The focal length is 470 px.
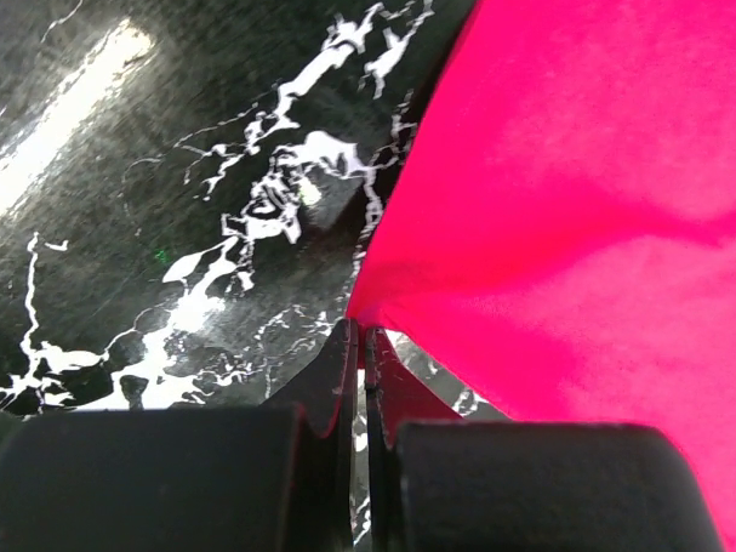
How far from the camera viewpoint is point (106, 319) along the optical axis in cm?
17.0

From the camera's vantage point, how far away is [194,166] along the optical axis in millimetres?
162

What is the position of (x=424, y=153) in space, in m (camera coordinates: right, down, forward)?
(0.022, -0.048, 0.184)

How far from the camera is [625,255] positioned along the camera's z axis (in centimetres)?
22.8

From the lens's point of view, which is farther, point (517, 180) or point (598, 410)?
point (598, 410)

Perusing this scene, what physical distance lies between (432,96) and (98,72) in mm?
112

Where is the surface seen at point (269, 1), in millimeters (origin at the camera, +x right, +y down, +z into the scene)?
(-32, -88, 151)

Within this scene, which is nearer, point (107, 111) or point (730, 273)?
point (107, 111)

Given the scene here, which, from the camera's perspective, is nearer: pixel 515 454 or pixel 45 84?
pixel 515 454

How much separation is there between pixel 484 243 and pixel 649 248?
0.091m

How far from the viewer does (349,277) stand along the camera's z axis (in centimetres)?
19.3

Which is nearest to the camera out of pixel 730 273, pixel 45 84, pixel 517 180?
pixel 45 84

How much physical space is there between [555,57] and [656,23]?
0.046 m

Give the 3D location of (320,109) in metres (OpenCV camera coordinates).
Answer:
(-0.017, -0.059, 0.167)

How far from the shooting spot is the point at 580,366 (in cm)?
24.4

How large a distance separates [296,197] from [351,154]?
26 millimetres

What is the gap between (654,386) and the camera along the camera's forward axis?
0.877 ft

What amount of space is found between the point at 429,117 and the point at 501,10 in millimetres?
46

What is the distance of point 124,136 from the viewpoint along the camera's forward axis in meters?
0.152

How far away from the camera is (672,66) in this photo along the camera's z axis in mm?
198

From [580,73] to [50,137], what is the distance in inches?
7.63

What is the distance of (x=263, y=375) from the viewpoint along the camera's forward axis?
196 millimetres

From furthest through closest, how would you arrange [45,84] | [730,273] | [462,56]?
[730,273], [462,56], [45,84]
